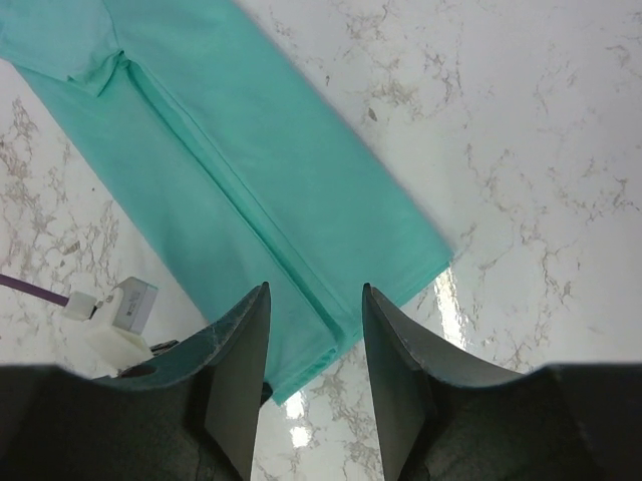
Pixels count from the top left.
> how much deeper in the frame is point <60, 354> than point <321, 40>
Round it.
roughly 7 centimetres
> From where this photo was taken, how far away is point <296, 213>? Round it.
roughly 37 centimetres
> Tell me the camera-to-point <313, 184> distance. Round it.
roughly 37 centimetres
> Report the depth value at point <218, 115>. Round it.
roughly 39 centimetres
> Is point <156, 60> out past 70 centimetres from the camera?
no
